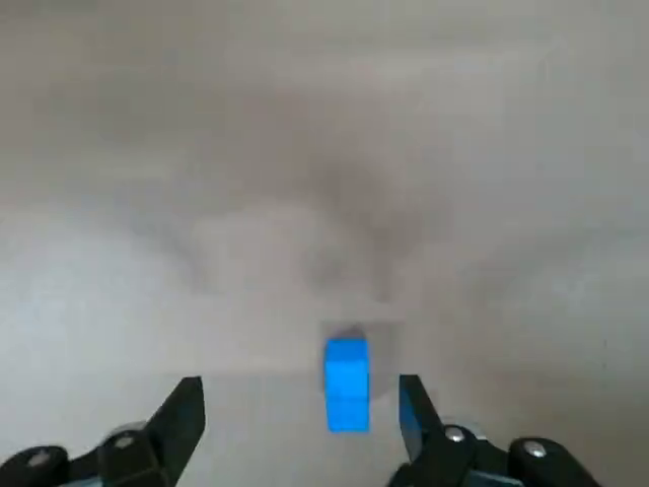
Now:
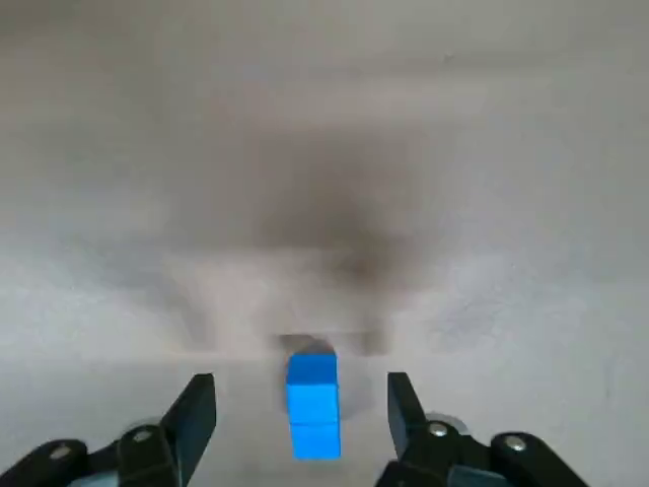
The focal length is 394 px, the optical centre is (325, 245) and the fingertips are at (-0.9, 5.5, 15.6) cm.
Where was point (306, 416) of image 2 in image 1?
[340, 394]
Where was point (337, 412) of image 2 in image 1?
[367, 392]
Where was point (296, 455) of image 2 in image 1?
[330, 428]
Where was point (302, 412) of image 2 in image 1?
[336, 390]
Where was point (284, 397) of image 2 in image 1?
[321, 377]
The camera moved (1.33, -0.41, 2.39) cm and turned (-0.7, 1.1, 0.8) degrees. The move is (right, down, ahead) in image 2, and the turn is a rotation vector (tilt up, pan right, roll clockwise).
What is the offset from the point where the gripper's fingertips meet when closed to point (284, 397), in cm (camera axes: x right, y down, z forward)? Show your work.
Match in image 1: (321, 377)
Lens distortion: small
Corrected for the turn = (321, 377) rotated by (0.7, -1.1, -0.8) degrees = (315, 372)
Shift in x = 315 - 284 = 31 px
Pixels from centre = 315 - 325 = -10 px
Depth = (focal length * move right - pixels from centre * move ahead) / shift = (394 * 1.33 - (-10) * 2.39) / 31 = (524.02 - (-23.9)) / 31 = 547.92 / 31 = 17.7 cm
Right of the camera = (x - centre x) * depth / focal length = (284 - 325) * 17.7 / 394 = -1.8 cm
Down from the camera = (y - centre y) * depth / focal length = (397 - 245) * 17.7 / 394 = 6.8 cm
From the fingertips = (right, down, depth) - fingertips = (-1.8, 6.8, 17.7) - (-0.9, 5.5, 15.6) = (-0.9, 1.3, 2.1) cm
Between the fingers? no
